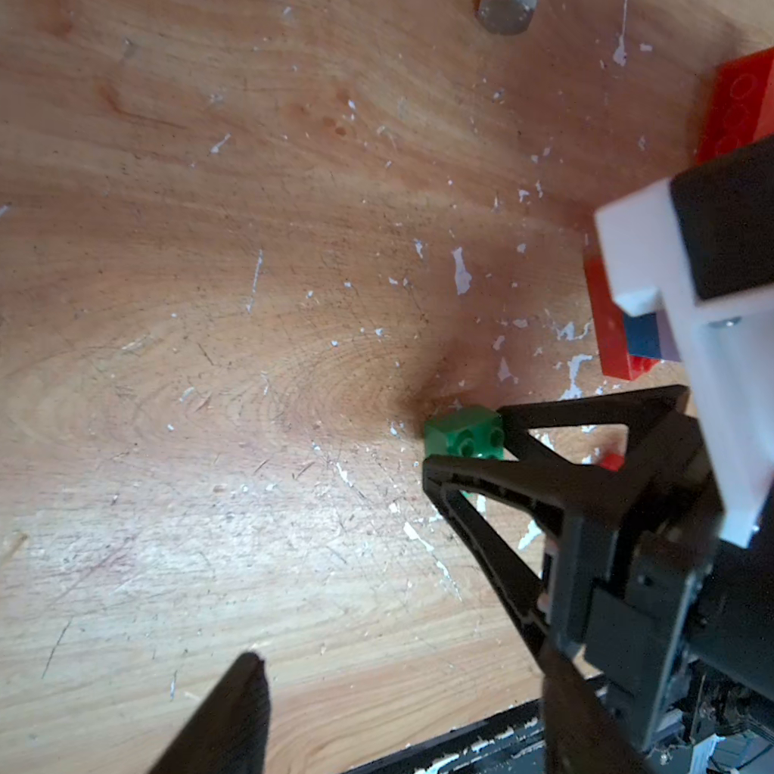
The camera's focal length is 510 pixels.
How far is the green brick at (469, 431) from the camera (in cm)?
23.2
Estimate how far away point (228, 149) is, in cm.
17.2
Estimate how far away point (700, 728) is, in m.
0.423
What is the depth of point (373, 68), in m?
0.193
